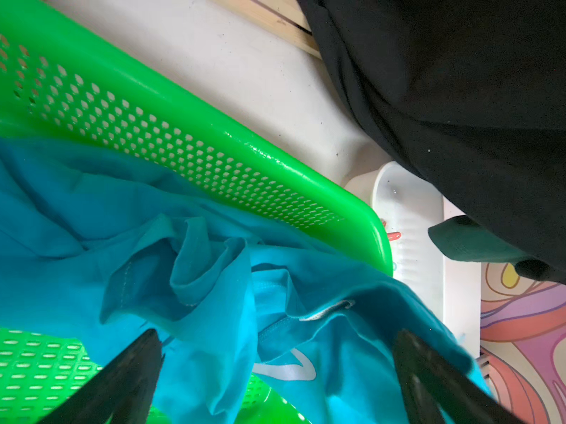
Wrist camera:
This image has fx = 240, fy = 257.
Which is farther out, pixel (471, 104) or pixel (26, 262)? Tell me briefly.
Pixel (471, 104) lies farther out.
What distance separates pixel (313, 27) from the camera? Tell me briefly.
I'd estimate 249 millimetres.
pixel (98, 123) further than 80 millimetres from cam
yep
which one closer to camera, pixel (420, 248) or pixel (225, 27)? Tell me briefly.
Pixel (225, 27), I think.
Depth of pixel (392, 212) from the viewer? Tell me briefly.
Depth: 391 millimetres.
